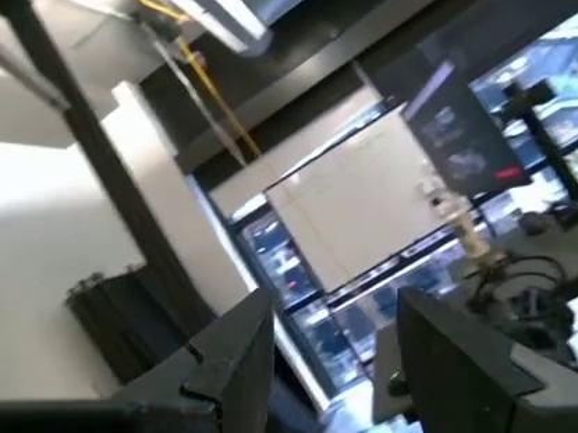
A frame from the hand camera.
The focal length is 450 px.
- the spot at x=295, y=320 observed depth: 3.65 metres
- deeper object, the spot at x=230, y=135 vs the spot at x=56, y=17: The spot at x=230, y=135
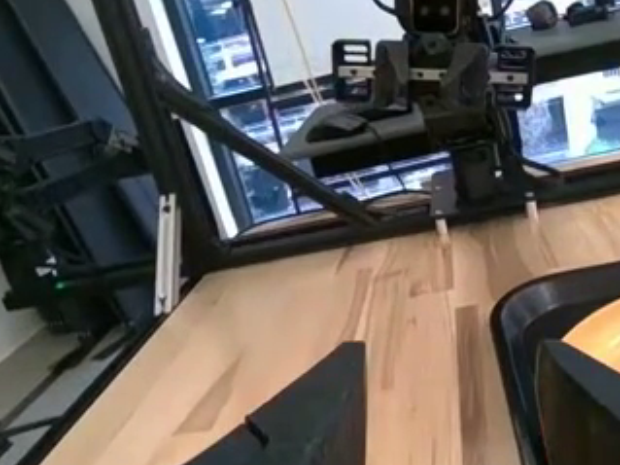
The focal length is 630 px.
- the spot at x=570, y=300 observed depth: 0.49 metres
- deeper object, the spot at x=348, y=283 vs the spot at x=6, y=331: The spot at x=6, y=331
